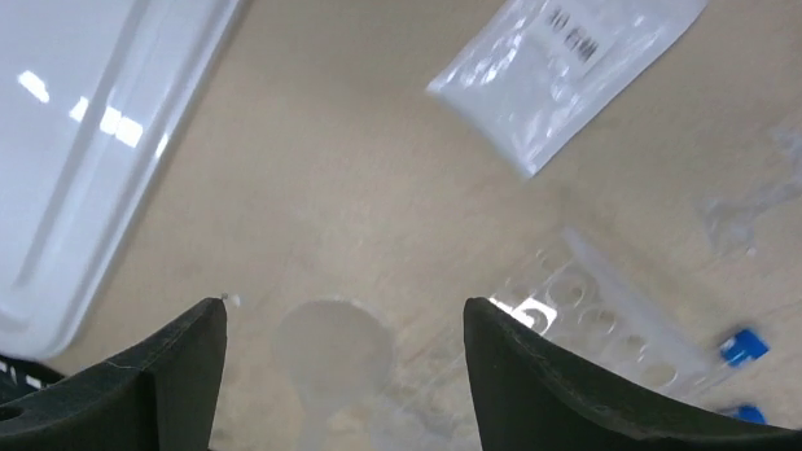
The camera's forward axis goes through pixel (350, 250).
Q: What would the camera-frame (x right, y down, z forward) coordinates of the white packet be, in cm, if you shifted the origin to the gripper's fingertips?
A: 10.0, -11.1, 6.4
